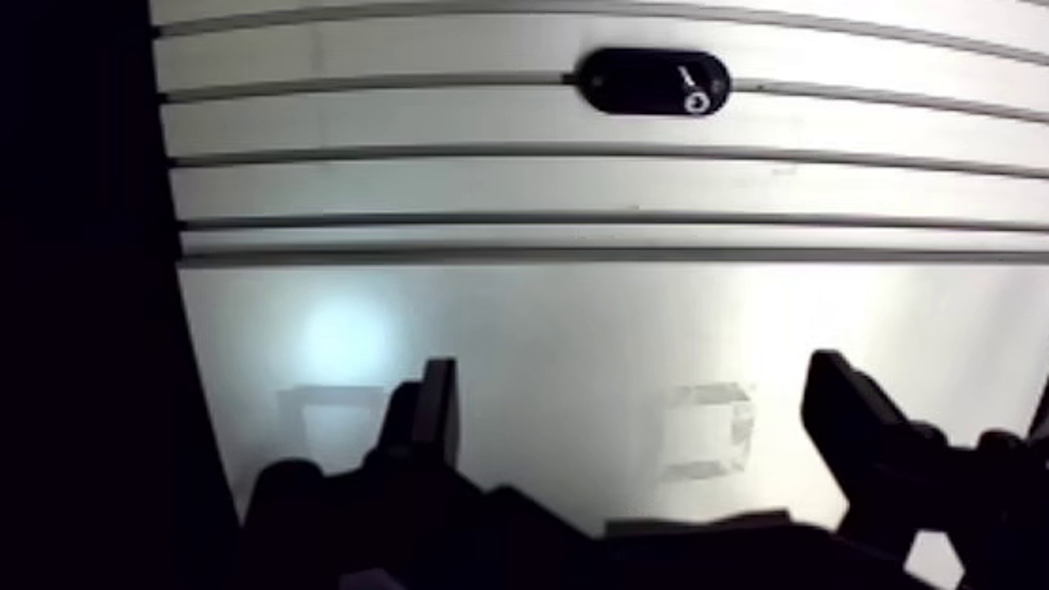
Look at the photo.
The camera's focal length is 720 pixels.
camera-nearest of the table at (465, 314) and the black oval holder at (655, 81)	The black oval holder
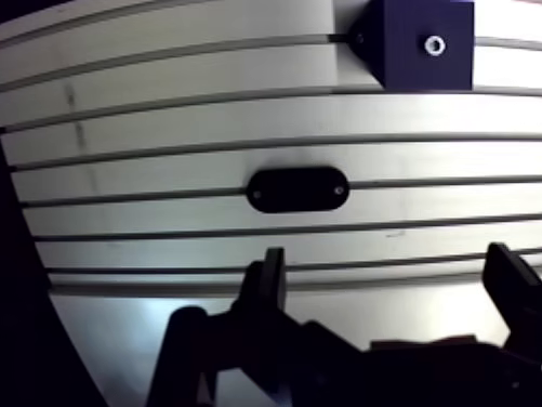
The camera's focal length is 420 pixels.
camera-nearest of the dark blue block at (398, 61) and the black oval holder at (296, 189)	The dark blue block
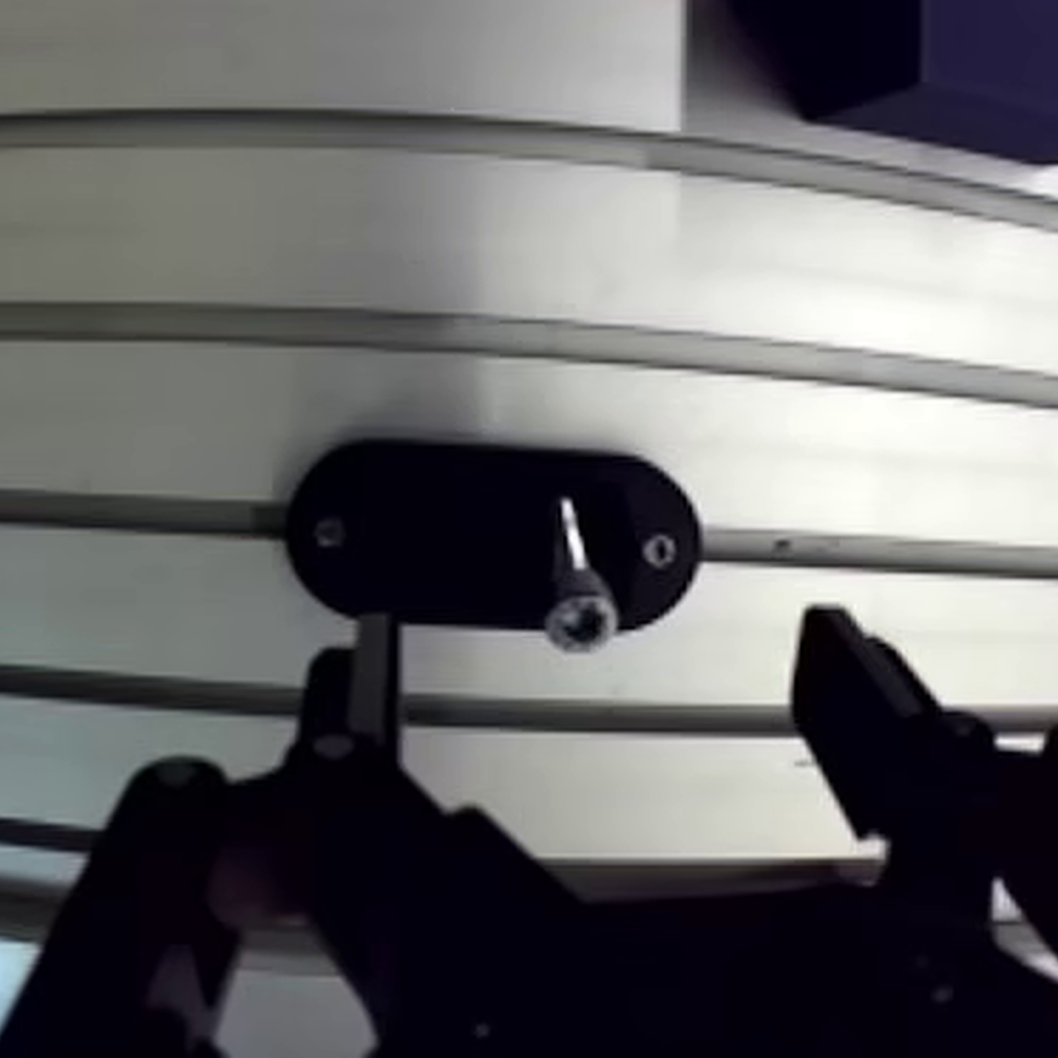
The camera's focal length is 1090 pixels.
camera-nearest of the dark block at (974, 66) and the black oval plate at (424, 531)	The dark block
